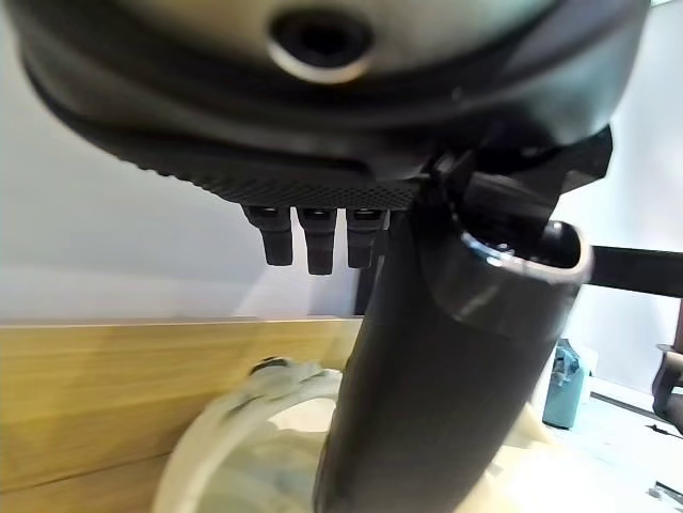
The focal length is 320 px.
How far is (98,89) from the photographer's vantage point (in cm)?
4.5

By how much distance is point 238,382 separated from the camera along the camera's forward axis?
7.89 inches

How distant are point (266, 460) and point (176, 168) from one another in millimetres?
161

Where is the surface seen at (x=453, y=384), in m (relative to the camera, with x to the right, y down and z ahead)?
(0.018, 0.022, 0.062)

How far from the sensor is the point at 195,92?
45mm

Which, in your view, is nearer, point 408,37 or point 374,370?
point 408,37

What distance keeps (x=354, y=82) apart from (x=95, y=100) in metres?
0.037

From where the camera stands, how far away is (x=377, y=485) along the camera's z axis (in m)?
0.079

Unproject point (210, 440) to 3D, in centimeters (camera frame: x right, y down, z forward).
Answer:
(-7.4, 8.7, 16.5)

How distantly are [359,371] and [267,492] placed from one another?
13.0 cm

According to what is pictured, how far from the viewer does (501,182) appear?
2.19 inches

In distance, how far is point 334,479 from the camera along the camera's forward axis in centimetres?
8.6

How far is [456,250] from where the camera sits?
5.4cm

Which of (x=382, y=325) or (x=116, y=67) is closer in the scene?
(x=116, y=67)

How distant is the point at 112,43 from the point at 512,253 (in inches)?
2.60

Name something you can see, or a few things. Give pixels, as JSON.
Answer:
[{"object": "slipper", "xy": [256, 448]}]

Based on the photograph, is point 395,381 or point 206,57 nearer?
point 206,57

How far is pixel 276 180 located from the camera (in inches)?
2.52
